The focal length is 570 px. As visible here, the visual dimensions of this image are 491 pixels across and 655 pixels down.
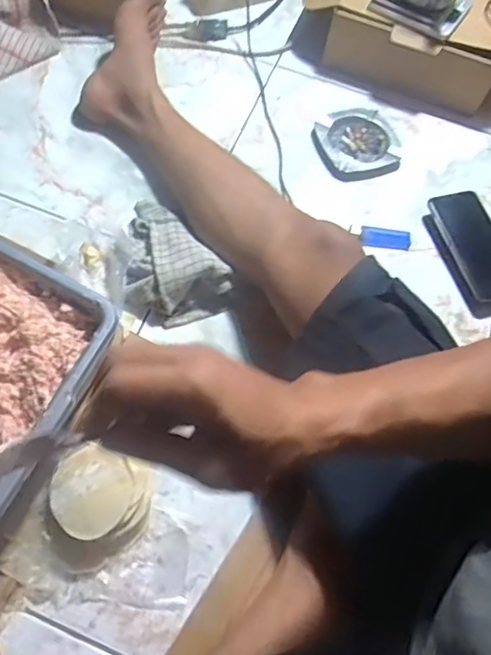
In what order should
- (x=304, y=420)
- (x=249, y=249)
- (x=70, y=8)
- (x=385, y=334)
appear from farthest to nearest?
(x=70, y=8)
(x=249, y=249)
(x=385, y=334)
(x=304, y=420)

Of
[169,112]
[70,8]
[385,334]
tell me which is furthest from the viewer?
[70,8]

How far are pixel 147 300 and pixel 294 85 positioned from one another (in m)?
0.443

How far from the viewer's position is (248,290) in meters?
0.677

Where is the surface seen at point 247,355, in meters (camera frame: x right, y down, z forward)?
(0.002, 0.032, 0.701)

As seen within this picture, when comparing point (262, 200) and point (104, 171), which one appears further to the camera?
point (104, 171)

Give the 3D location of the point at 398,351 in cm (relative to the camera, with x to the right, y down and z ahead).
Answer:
(14.5, 2.1, 55.7)

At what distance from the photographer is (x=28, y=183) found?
742 mm

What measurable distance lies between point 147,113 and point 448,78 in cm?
46.9

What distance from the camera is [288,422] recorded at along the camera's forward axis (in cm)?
33.2

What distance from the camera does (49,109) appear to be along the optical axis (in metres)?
0.795

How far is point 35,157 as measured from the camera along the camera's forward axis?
75.6 cm

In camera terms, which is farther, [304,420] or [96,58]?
[96,58]

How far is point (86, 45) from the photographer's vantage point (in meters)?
0.867

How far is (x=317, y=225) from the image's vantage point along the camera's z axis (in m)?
0.625

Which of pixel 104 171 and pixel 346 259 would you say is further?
pixel 104 171

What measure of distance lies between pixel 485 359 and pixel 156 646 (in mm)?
395

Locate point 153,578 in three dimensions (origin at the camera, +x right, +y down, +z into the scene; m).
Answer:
(-0.090, 0.240, 0.580)

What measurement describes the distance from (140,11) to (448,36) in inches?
17.38

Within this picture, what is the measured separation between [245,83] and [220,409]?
2.251 feet

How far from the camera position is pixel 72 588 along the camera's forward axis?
566mm

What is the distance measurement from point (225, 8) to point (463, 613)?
0.892m

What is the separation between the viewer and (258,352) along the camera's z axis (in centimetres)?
70.0
